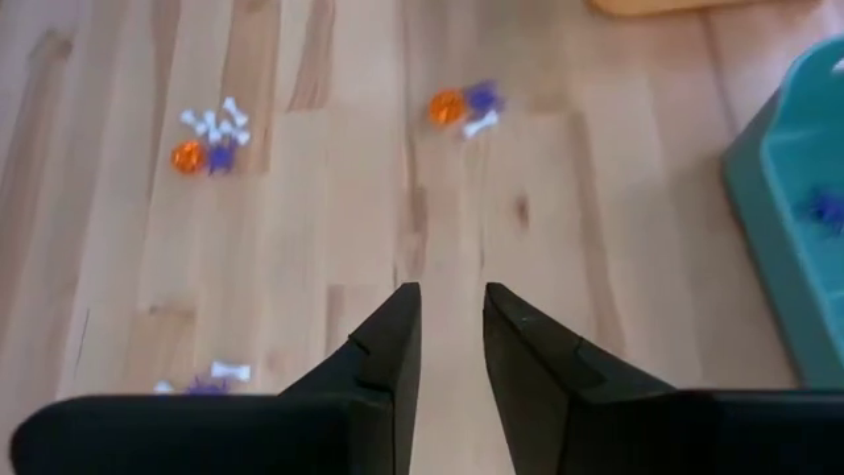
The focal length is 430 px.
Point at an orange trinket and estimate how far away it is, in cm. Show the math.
Position in the image: (189, 153)
Edge pixels: (172, 157), (205, 157)
Size in pixels = 205 - 172 = 33 px
Real size ~ 2.2 cm
Depth = focal length * real size / size in pixels = 430 * 2.2 / 33 = 28.7 cm
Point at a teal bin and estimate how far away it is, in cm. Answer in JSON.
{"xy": [805, 193], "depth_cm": 25.5}
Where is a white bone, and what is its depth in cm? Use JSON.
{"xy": [224, 370], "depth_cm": 26.5}
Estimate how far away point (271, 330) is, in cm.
27.0
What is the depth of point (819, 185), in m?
0.26
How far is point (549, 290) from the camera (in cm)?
25.9
